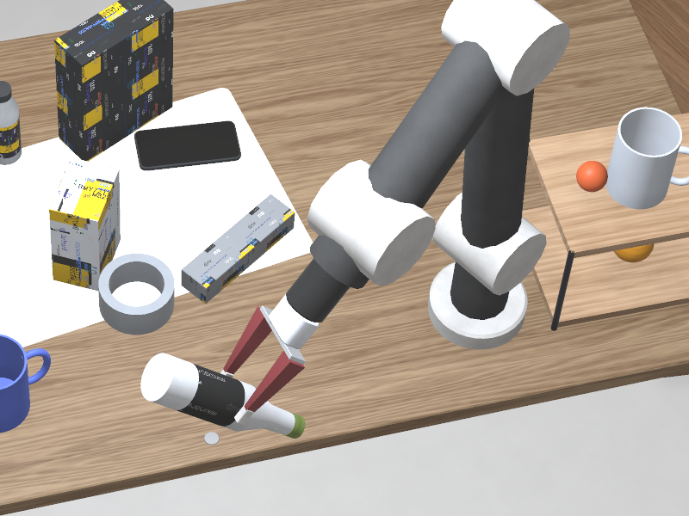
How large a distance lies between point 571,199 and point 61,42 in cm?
73.2

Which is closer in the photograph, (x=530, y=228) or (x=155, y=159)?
(x=530, y=228)

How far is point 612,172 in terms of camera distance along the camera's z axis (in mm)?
3317

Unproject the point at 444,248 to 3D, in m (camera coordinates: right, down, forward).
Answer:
(0.135, -0.012, 3.304)

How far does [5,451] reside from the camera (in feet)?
10.679

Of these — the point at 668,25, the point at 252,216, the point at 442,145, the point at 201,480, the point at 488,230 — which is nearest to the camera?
the point at 442,145

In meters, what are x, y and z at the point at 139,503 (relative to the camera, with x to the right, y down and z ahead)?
(-0.340, 0.407, 4.079)

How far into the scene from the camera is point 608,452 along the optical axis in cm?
419.6

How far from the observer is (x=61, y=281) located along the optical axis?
3420mm

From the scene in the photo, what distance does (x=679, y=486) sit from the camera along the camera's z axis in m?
4.165

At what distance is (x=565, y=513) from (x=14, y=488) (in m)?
1.208

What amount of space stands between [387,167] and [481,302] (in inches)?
20.07

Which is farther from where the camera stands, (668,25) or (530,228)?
(668,25)

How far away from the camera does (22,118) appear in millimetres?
3590

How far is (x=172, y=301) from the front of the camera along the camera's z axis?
338.0 centimetres

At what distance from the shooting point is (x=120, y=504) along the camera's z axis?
4.076 meters

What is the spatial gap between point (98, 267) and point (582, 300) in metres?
0.675
